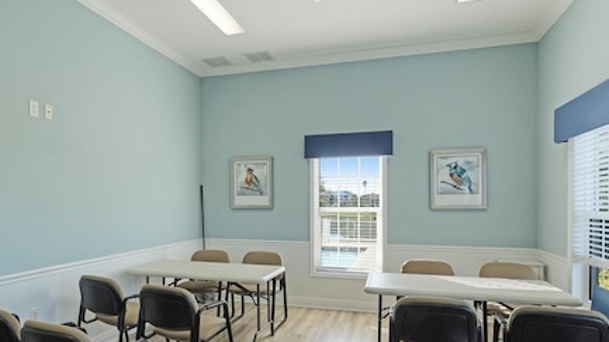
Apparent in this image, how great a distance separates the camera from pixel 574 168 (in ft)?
12.5

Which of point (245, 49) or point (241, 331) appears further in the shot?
point (245, 49)

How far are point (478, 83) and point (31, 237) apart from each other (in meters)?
4.95

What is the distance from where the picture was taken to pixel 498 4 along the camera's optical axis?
418cm

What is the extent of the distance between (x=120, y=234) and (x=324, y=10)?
310 centimetres

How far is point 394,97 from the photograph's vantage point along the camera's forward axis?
519cm

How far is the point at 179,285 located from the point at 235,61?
3.06m

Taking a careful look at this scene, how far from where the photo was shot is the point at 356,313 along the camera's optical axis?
4967 millimetres

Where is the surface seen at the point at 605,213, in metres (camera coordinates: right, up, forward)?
(2.29, -0.34, 3.23)

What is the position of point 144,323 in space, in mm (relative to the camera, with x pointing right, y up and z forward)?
(-1195, -1129, 2742)

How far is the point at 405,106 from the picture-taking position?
516 centimetres

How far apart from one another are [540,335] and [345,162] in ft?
11.0

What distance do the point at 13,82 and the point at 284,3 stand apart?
247 centimetres

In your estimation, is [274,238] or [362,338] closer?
[362,338]

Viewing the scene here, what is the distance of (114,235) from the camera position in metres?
3.81

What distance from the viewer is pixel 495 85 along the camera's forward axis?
16.2 ft

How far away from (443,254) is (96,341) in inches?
159

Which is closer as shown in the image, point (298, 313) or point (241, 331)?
point (241, 331)

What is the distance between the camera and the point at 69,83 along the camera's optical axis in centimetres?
337

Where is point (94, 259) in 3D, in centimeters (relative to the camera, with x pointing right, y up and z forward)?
(-200, -84, 351)

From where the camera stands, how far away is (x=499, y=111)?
4.92 metres
